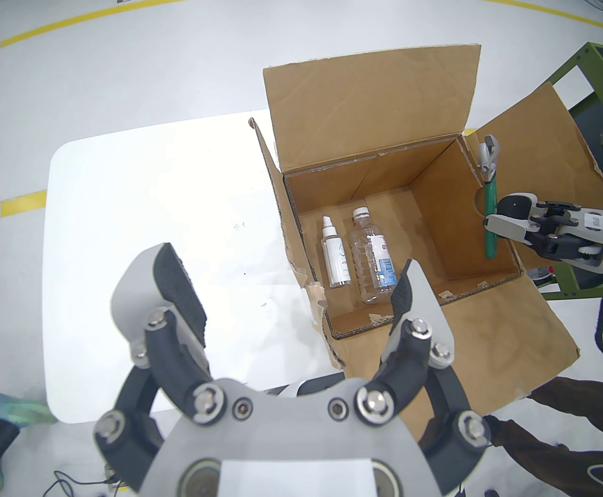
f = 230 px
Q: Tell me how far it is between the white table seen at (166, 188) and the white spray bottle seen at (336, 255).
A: around 38.5 centimeters
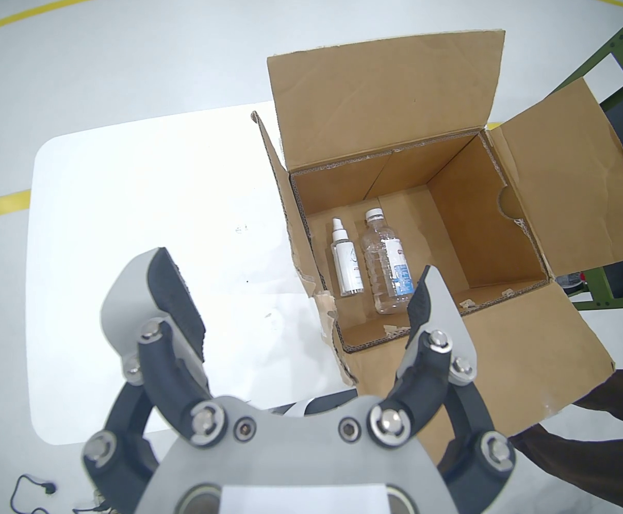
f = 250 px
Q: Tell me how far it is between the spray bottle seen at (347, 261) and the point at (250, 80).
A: around 132.0 centimeters
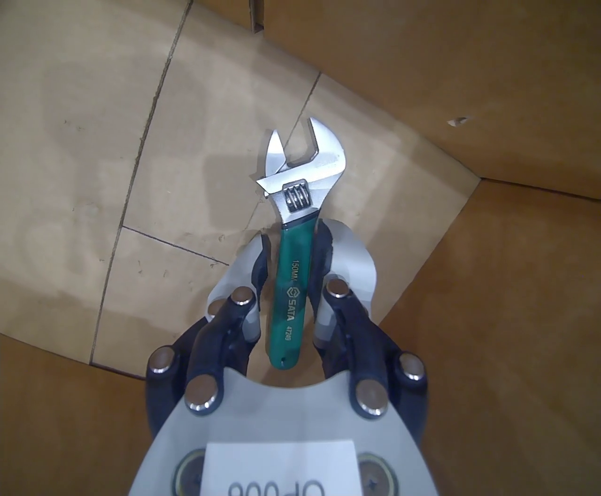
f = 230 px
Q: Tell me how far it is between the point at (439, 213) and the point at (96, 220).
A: around 18.5 centimeters
